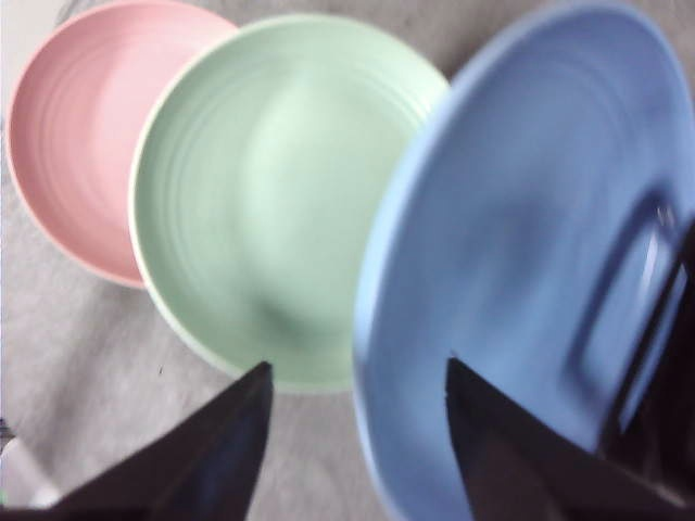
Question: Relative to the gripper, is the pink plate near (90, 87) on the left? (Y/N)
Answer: Y.

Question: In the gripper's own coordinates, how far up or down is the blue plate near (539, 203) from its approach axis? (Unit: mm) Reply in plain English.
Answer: The TCP, moving up or down in gripper coordinates to center on the blue plate near (539, 203), needs to go 24 millimeters up.

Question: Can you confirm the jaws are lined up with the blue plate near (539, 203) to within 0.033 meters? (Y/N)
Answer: N.

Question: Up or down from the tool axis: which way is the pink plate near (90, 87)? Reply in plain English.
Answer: For pointing at the pink plate near (90, 87), the required vertical shift in the gripper's frame is up.

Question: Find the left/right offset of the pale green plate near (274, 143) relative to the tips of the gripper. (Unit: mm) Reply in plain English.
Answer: Lining my fingers up with the pale green plate near (274, 143) takes a sideways move of 48 millimeters to the left.

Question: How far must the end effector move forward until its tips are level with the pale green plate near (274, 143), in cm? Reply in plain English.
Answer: Looking down the gripper's axis, the fingertips are behind the pale green plate near (274, 143) by 18.5 centimeters.

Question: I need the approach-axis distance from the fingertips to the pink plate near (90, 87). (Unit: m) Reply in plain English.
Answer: Along the tool axis, the pink plate near (90, 87) sits beyond the tool tip by 0.277 meters.

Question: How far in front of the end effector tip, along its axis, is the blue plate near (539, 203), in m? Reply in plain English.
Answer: Along the tool axis, the blue plate near (539, 203) sits beyond the tool tip by 0.080 meters.

